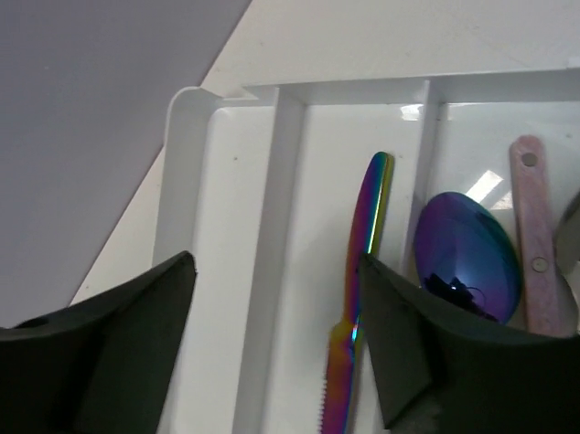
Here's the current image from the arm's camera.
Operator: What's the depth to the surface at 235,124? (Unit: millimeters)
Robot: 252mm
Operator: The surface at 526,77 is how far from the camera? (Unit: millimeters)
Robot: 145mm
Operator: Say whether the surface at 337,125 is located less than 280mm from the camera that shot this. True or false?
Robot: True
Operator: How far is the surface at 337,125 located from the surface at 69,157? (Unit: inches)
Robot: 7.2in
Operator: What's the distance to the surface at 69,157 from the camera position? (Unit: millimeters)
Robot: 247mm
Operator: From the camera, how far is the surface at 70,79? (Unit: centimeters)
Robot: 21.5cm
